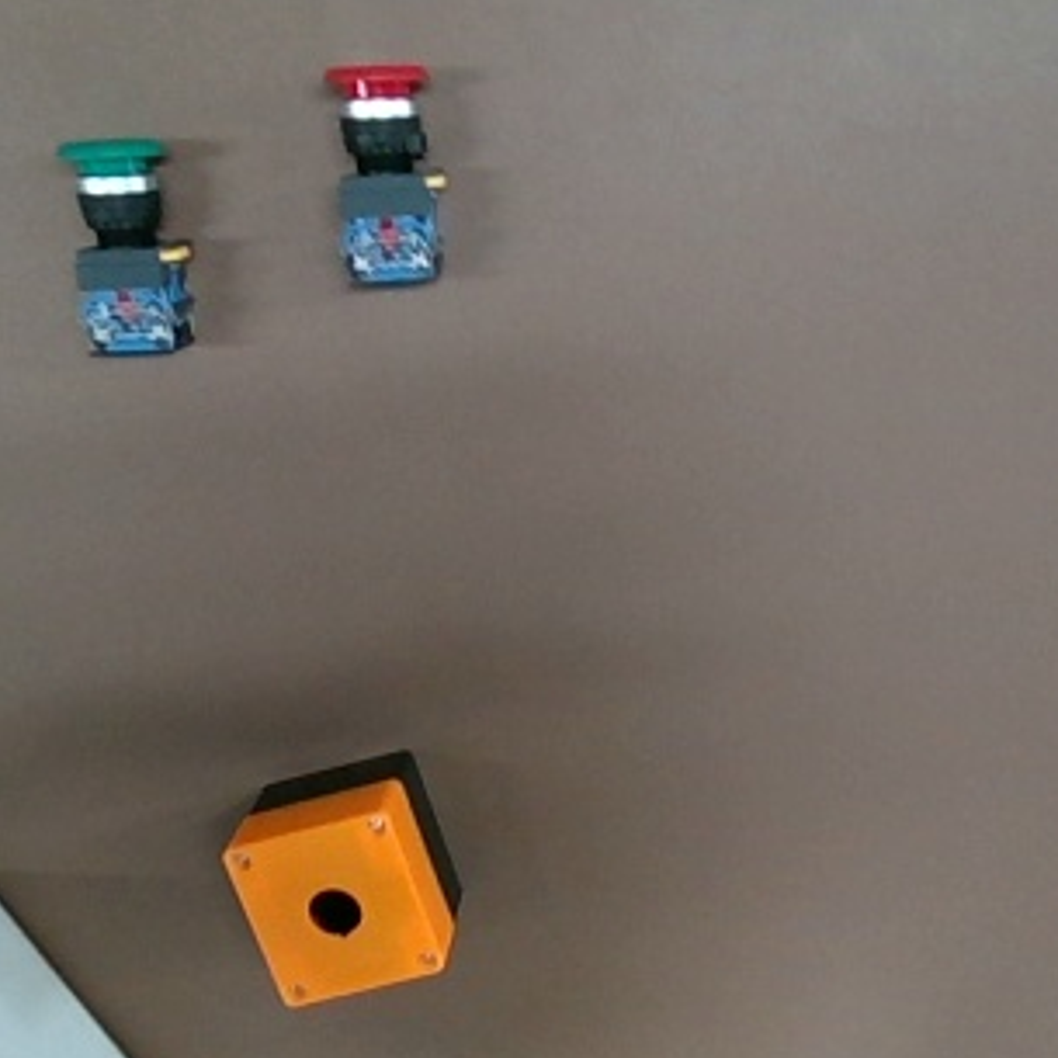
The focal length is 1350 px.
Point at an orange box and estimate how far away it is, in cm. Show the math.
Position in the image: (338, 862)
Edges: (309, 776), (380, 987)
Apparent span = √((380 − 309)² + (987 − 776)²) = 223 px
Actual span ≈ 9.7 cm
Distance from the camera = focal length × actual span ÷ apparent span = 1350 × 9.7 ÷ 223 = 58.7 cm
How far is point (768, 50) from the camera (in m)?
0.51
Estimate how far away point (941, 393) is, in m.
0.55
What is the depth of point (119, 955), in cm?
63.1
